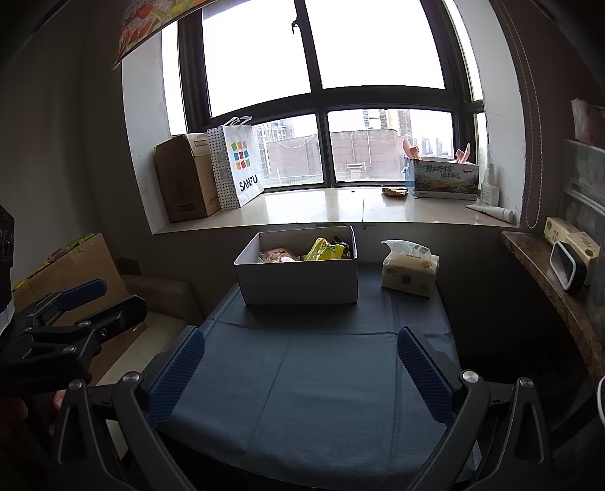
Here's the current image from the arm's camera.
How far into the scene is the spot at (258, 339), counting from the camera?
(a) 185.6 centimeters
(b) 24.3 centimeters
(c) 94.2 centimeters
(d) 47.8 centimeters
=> d
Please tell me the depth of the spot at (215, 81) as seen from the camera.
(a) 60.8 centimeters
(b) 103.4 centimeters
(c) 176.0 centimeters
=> b
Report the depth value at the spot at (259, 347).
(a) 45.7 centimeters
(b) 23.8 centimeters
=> a
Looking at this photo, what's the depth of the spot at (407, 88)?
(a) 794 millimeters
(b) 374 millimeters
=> a
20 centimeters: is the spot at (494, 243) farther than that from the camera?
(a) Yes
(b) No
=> a
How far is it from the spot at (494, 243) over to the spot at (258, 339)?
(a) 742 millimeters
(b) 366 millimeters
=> a
